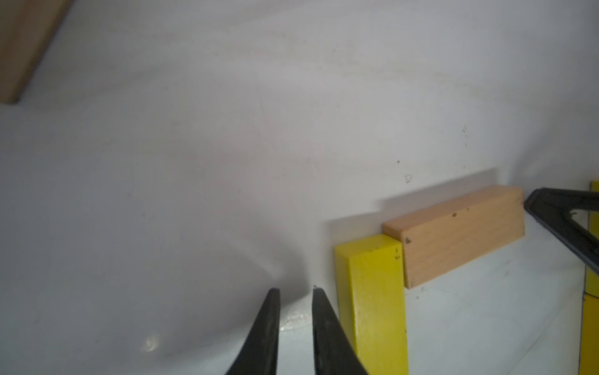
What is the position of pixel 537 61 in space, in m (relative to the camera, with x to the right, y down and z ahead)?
(0.157, -0.074, 0.137)

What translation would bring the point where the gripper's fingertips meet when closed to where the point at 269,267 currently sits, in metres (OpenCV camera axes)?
(-0.013, -0.014, 0.000)

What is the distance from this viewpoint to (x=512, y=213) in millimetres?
118

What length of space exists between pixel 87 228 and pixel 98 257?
0.41 inches

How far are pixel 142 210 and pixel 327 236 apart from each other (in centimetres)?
7.8

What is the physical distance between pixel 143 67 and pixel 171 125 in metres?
0.021

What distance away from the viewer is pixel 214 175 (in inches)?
3.37

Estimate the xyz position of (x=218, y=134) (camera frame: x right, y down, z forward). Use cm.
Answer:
(-3.2, -1.8, 8.5)

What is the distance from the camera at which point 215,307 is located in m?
0.090

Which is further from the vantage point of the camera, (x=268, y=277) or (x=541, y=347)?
(x=541, y=347)

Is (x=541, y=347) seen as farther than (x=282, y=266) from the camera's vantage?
Yes

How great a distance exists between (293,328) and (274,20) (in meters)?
0.130

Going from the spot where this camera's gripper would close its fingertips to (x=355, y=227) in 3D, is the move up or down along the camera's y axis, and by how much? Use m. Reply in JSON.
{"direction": "up", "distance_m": 0.030}

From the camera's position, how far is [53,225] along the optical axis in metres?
0.072

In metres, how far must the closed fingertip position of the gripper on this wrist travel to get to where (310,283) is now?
0.011

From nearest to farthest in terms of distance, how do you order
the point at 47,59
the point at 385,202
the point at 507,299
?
the point at 47,59 < the point at 385,202 < the point at 507,299

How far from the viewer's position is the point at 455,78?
0.117m

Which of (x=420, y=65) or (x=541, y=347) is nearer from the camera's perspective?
(x=420, y=65)

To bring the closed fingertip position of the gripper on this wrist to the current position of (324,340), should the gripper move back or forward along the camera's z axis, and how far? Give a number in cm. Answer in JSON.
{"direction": "back", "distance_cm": 2.5}

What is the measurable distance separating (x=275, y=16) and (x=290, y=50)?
0.014m

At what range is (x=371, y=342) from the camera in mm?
96

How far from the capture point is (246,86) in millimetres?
87

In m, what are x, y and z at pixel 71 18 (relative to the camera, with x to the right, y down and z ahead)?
(-0.075, -0.051, 0.070)

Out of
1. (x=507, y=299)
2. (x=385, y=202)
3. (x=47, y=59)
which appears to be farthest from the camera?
(x=507, y=299)

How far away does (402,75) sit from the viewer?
0.351ft

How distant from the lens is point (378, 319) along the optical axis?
0.314 feet

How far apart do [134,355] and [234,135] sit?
3.54 inches
